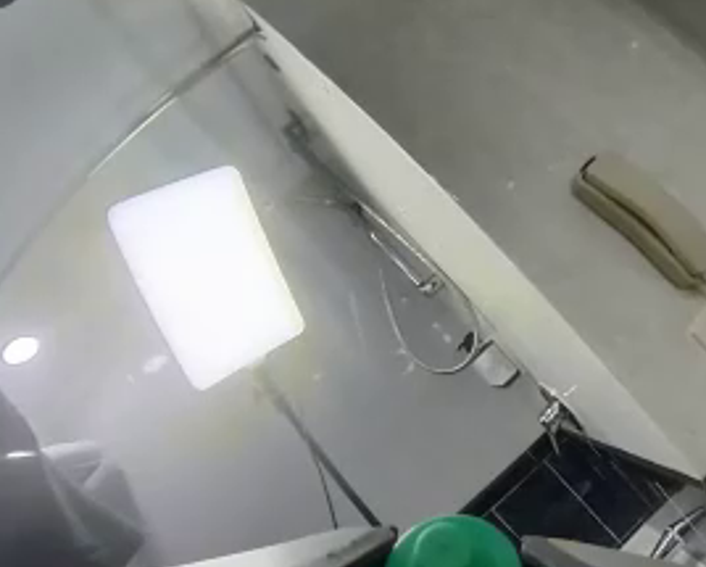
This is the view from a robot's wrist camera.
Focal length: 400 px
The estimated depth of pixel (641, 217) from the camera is 41.4 centimetres.
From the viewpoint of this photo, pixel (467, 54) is 57.9 centimetres away.
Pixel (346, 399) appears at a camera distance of 115.9 centimetres.
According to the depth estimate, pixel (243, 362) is 85.2 centimetres from the camera.
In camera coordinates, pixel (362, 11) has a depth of 64.5 centimetres.
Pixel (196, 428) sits 126.6 centimetres from the camera.
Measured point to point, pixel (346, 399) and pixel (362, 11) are 96.1 centimetres apart.
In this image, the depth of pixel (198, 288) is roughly 83.1 centimetres.
